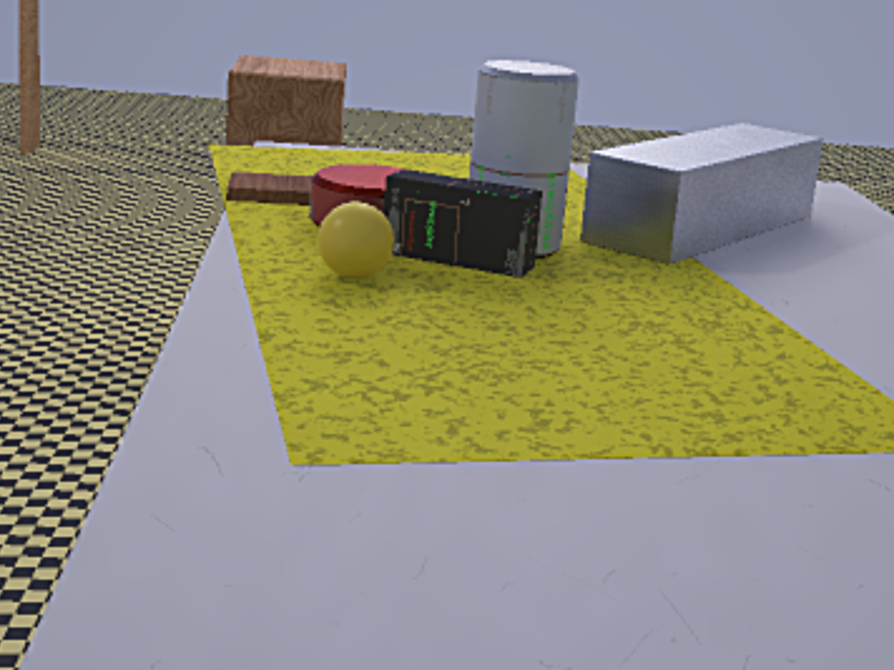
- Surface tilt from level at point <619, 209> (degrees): 90
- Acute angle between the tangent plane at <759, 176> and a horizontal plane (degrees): 90
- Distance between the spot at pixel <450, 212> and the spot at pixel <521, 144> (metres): 0.06
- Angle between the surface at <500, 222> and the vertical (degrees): 0
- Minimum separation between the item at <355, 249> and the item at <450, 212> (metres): 0.04
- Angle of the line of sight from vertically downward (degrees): 71
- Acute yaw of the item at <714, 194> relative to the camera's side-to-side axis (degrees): 52
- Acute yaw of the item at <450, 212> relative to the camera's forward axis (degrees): 71
